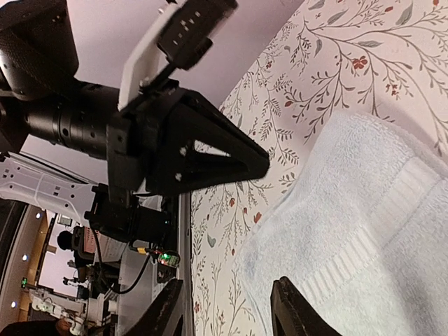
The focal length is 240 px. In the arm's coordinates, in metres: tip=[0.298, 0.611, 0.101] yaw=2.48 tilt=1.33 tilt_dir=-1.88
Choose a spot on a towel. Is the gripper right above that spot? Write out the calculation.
Towel: at (357, 234)
Going straight down, the gripper lands at: (332, 292)
Error right in the picture ≈ 0.029 m
Error up in the picture ≈ 0.029 m
Picture right, in the arm's axes = (cos(yaw), sin(yaw)) = (cos(2.48), sin(2.48)) = (-0.789, 0.614)
Picture up, in the arm's axes = (-sin(yaw), cos(yaw)) = (-0.614, -0.789)
Move = error right × picture right + error up × picture up = 0.029 × (-0.789, 0.614) + 0.029 × (-0.614, -0.789) = (-0.041, -0.005) m
Target = tip + move = (0.298, 0.611) + (-0.041, -0.005) = (0.257, 0.606) m
Length of the move = √((-0.041)² + (-0.005)²) = 0.041 m
Lined up (within 0.02 m)? 0.041 ≥ 0.02, so no
